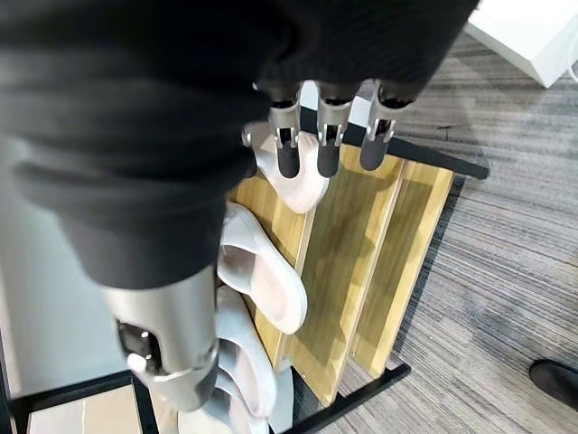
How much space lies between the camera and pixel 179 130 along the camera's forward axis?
0.150ft

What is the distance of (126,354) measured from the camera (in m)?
0.07

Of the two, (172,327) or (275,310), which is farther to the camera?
(275,310)

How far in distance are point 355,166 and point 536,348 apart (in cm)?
48.7

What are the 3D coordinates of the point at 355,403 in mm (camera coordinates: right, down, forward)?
(168, 366, 597)

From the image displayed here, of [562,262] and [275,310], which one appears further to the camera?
[562,262]

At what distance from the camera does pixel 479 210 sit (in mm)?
602

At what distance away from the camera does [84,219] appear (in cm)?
4.9

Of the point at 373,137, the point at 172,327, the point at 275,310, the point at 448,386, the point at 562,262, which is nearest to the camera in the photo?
the point at 172,327

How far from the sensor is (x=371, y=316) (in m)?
0.69

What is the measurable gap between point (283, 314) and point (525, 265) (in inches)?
19.87

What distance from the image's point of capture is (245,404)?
454mm

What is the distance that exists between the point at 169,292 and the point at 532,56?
611mm

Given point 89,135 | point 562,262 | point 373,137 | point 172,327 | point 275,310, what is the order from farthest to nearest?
point 562,262 → point 275,310 → point 373,137 → point 172,327 → point 89,135

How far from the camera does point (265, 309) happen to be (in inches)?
15.67

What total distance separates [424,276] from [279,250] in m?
0.46

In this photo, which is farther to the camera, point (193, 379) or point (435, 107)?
point (435, 107)

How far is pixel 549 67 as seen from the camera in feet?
1.48

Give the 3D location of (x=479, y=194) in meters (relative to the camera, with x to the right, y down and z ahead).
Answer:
(0.430, -0.072, 0.602)

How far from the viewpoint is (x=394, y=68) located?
67 millimetres

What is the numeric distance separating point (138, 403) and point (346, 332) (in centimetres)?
37.2

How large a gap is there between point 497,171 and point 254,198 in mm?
498

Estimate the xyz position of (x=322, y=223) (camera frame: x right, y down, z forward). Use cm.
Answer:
(9.6, -1.1, 57.1)
